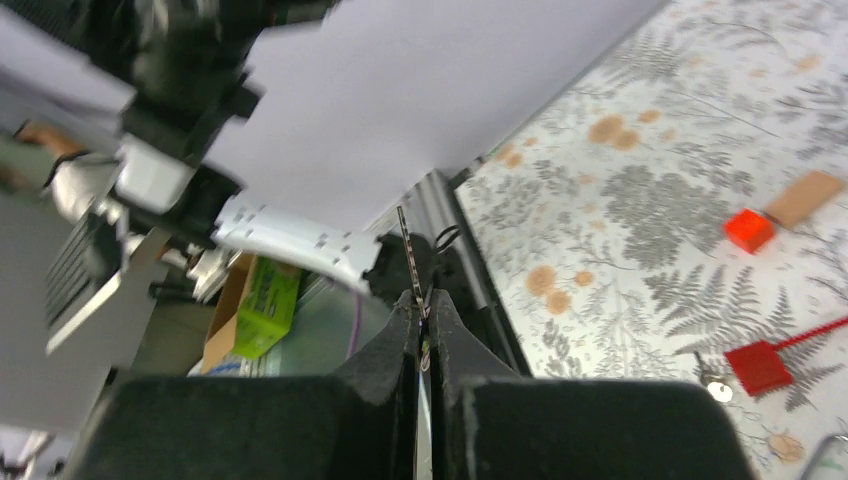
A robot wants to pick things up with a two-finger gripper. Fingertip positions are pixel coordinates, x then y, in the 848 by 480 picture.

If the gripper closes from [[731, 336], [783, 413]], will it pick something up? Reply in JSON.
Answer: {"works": true}

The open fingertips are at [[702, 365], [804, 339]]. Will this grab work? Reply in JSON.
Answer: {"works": true}

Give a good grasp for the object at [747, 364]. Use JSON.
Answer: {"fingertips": [[724, 383], [798, 357]]}

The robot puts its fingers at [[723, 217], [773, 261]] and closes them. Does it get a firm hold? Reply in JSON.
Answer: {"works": true}

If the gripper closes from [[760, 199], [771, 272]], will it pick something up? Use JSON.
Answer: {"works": false, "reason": "blocked"}

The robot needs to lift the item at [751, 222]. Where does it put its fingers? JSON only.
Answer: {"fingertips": [[726, 253], [775, 216]]}

